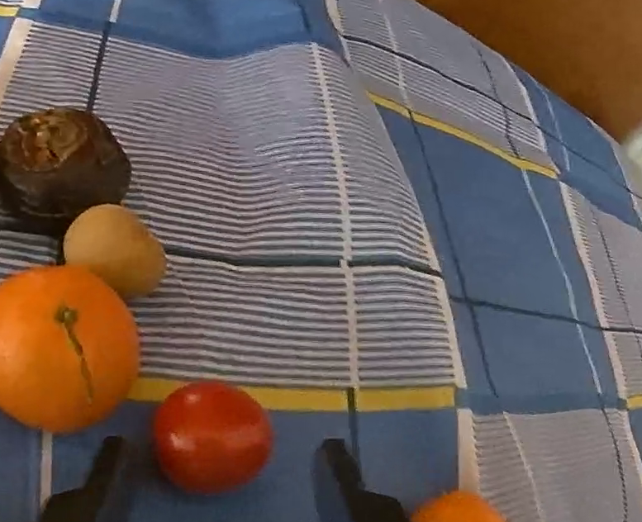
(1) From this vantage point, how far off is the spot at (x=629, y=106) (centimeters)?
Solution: 52.1
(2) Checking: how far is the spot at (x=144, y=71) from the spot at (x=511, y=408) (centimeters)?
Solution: 20.6
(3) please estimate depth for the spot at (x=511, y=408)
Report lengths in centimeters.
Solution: 19.8
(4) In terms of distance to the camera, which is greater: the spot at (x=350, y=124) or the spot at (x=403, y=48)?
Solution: spot at (x=403, y=48)
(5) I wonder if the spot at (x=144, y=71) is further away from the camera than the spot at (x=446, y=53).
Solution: no
